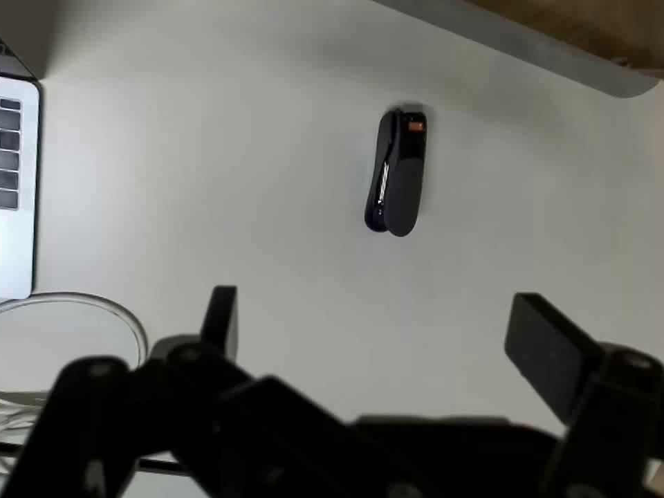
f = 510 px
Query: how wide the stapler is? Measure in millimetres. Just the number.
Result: 53
